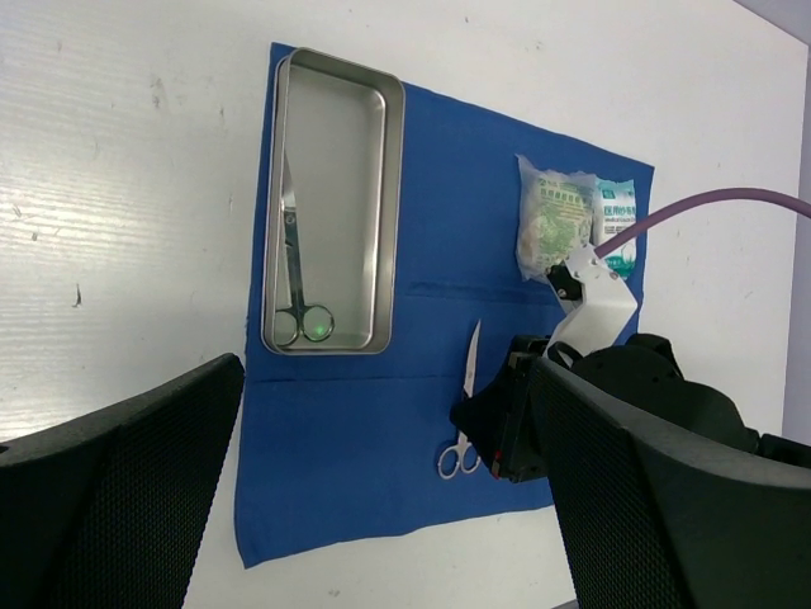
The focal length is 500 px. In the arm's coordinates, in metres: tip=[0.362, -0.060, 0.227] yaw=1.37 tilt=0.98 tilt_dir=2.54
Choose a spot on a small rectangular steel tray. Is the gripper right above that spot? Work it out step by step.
Small rectangular steel tray: pixel (338, 108)
Going straight down, the gripper lands at: (236, 329)
Error right in the image ≈ 0.070 m
Error up in the image ≈ 0.161 m
Image right, in the arm's axes = (cos(yaw), sin(yaw)) = (cos(1.37), sin(1.37)) = (0.199, 0.980)
Image up, in the arm's axes = (-sin(yaw), cos(yaw)) = (-0.980, 0.199)
Move = error right × image right + error up × image up = 0.070 × (0.199, 0.980) + 0.161 × (-0.980, 0.199) = (-0.144, 0.101) m
Target = tip + move = (0.362, -0.060) + (-0.144, 0.101) = (0.218, 0.041) m
Distance to move = √((-0.144)² + 0.101²) = 0.176 m
Lined up (within 0.02 m)? 0.176 ≥ 0.02, so no
